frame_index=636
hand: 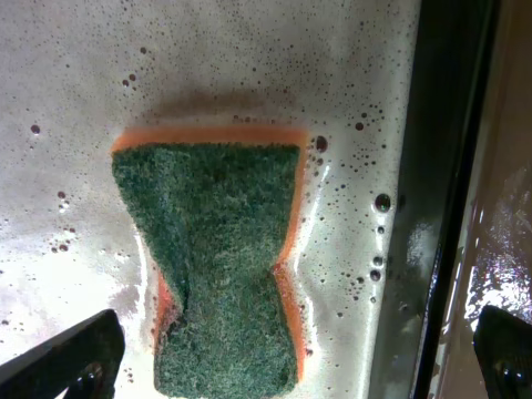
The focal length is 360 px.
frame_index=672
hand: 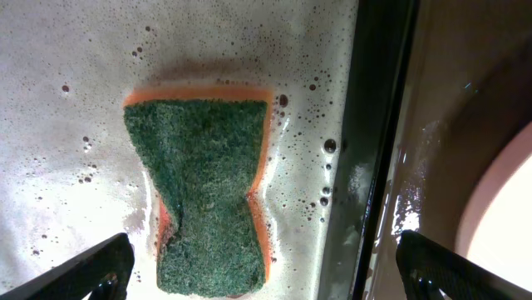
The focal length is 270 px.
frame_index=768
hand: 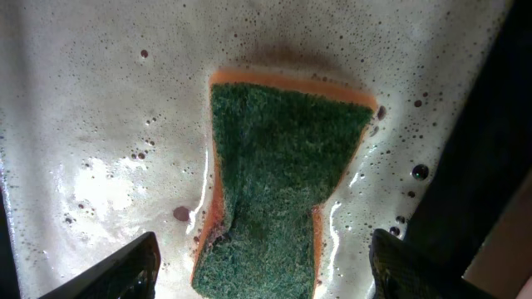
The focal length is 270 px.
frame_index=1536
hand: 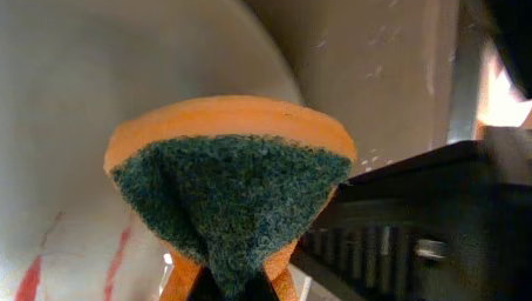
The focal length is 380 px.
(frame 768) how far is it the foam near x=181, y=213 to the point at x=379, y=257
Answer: Roughly 8.0 cm.
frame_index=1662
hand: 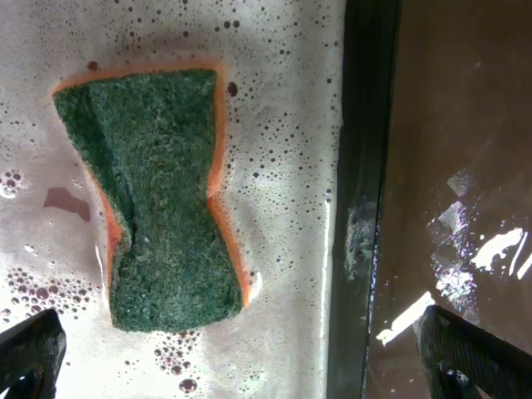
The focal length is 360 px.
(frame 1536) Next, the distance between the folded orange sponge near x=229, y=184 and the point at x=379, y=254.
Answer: I'd say 7.6 cm.
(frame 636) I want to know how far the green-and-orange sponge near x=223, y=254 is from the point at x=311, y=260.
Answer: I'd say 3.3 cm.
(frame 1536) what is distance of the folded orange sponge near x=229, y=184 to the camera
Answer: I'd say 7.5 cm.
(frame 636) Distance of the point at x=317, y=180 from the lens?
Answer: Close to 11.2 cm.
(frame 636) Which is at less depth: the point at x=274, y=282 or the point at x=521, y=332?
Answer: I'd say the point at x=521, y=332.
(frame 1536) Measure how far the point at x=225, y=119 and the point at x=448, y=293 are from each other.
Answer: Roughly 8.3 cm.
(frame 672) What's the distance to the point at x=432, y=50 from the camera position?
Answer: That's 10.3 cm.
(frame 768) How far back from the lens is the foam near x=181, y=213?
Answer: I'd estimate 11.8 cm.
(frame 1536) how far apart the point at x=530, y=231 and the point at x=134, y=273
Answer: Roughly 11.2 cm.
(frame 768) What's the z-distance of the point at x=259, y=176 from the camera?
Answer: Maybe 8.9 cm.
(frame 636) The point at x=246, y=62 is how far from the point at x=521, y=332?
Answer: The distance is about 9.6 cm.
